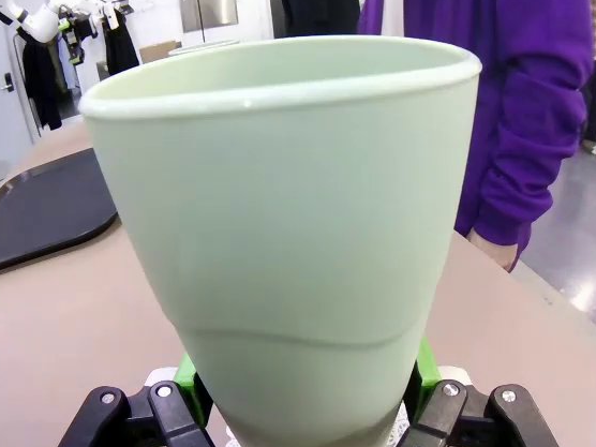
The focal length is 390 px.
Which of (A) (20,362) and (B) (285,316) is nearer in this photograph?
(B) (285,316)

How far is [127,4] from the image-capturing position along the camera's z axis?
10.855ft

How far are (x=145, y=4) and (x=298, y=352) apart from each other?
14.274 feet

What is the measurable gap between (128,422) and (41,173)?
2.234 feet

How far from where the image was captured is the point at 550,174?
44.4 centimetres

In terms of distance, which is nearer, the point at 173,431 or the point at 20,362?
the point at 173,431

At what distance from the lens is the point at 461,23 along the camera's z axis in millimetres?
432

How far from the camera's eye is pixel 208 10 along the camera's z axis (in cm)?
371.1

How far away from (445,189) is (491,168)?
0.49 metres

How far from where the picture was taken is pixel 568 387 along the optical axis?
0.552 ft

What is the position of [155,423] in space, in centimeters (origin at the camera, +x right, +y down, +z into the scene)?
(-3.8, 5.3, 8.8)

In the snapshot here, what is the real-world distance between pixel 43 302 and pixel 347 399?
0.32m

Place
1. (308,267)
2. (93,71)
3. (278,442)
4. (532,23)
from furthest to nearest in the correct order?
1. (93,71)
2. (532,23)
3. (278,442)
4. (308,267)

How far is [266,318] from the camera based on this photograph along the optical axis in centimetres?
6.8

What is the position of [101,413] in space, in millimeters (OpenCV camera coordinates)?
(-51, 49, 83)

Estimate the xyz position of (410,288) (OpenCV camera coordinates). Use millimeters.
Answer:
(22, 13, 72)

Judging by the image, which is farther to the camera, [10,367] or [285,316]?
[10,367]

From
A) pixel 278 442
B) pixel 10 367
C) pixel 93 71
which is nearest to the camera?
pixel 278 442

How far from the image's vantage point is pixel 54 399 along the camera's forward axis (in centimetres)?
20.2

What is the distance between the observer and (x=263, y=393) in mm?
85

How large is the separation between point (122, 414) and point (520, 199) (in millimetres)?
506

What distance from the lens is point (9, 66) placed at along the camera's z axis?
2.99m
